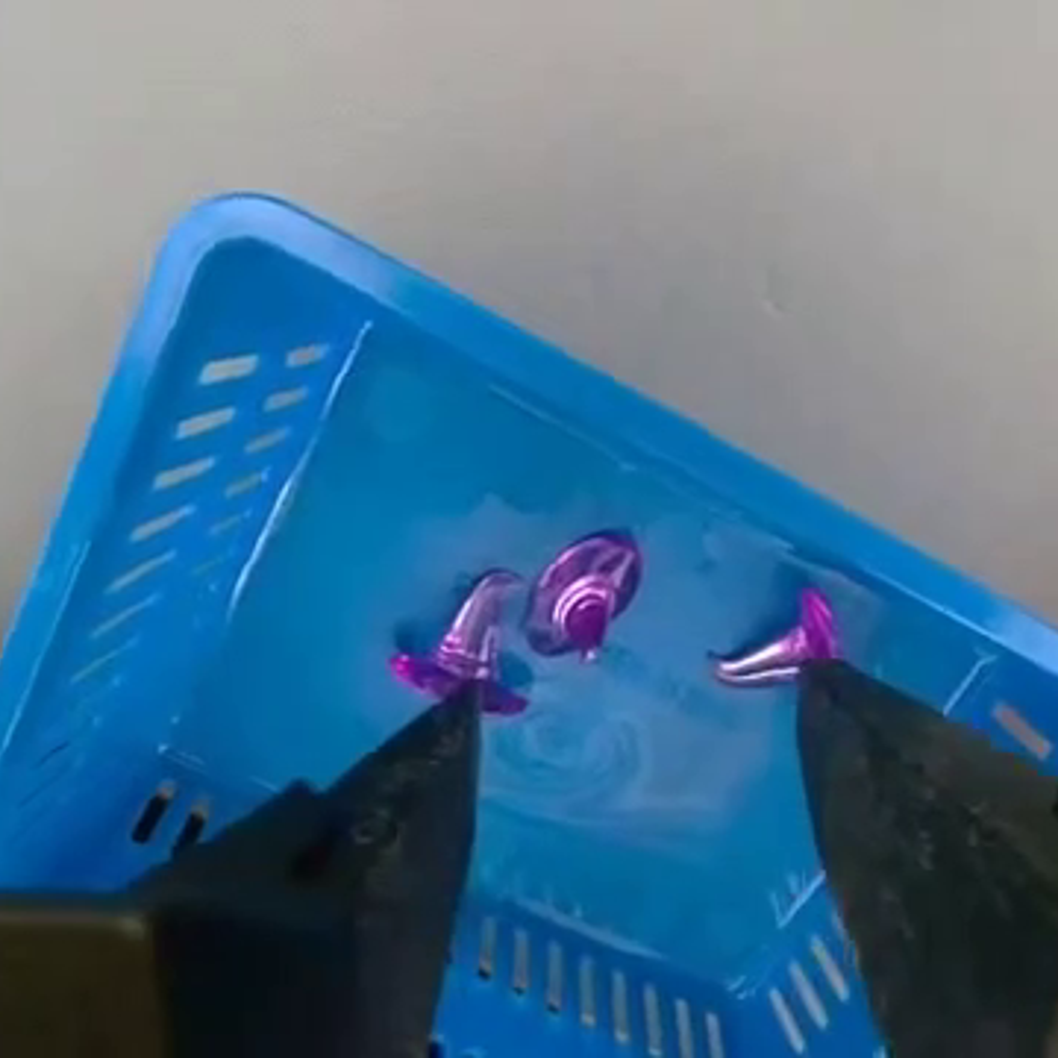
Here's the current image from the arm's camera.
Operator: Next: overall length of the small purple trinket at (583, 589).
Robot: about 1.0 in
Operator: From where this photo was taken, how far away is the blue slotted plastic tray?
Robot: about 6.0 in
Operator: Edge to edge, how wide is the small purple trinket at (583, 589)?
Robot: about 0.5 in
